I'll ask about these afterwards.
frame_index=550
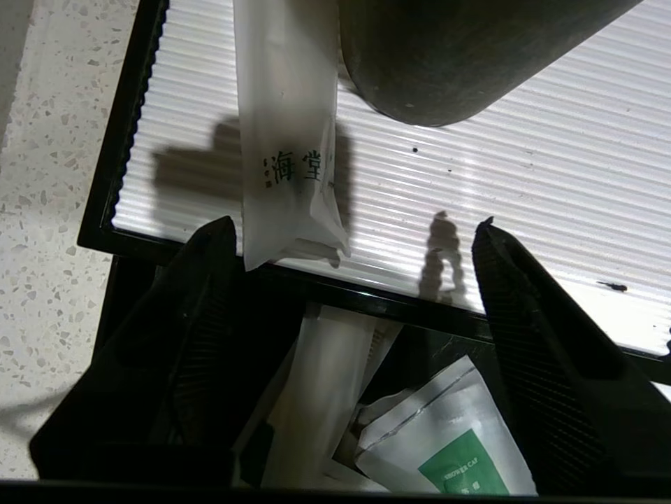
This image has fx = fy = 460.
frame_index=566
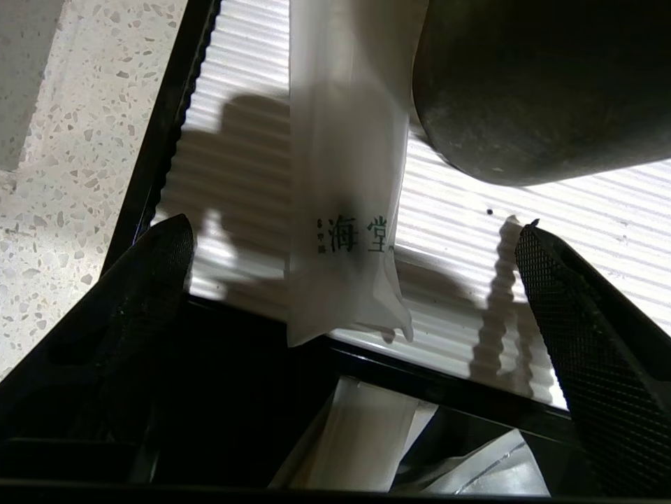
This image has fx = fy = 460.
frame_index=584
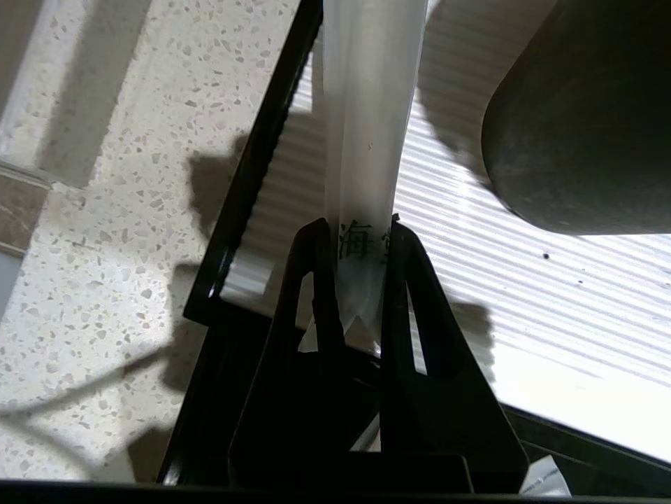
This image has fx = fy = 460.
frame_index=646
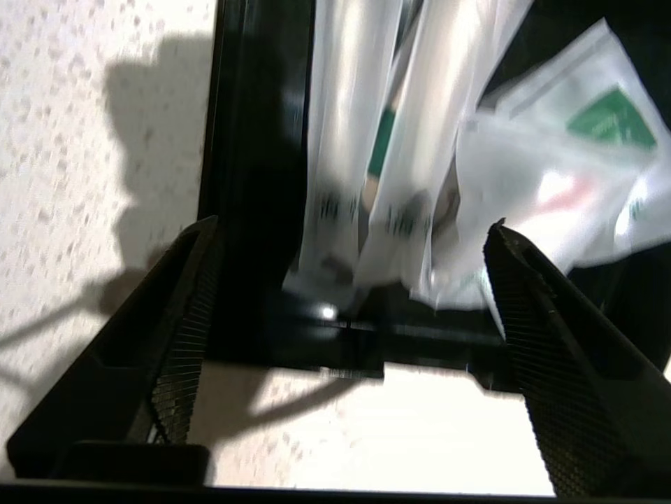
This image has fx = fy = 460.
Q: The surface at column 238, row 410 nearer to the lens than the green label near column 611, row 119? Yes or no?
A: no
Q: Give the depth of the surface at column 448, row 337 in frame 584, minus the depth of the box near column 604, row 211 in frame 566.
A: -4.8 cm
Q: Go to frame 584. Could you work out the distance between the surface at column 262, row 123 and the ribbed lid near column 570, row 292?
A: about 12.2 cm
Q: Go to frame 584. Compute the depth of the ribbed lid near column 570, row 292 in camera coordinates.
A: about 15.7 cm
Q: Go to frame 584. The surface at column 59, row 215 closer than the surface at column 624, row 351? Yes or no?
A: no
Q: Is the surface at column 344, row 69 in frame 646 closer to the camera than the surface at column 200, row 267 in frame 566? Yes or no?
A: no
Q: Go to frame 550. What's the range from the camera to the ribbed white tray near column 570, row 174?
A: about 16.7 cm
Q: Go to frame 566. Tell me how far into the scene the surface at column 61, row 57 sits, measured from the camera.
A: about 19.9 cm
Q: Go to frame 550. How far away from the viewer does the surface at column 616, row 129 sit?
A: about 16.8 cm
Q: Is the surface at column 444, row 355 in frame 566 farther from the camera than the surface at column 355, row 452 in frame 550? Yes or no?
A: no
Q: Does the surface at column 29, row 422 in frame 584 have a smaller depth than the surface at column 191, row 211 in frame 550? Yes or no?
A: no
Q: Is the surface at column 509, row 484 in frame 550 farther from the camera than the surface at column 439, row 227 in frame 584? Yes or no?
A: yes
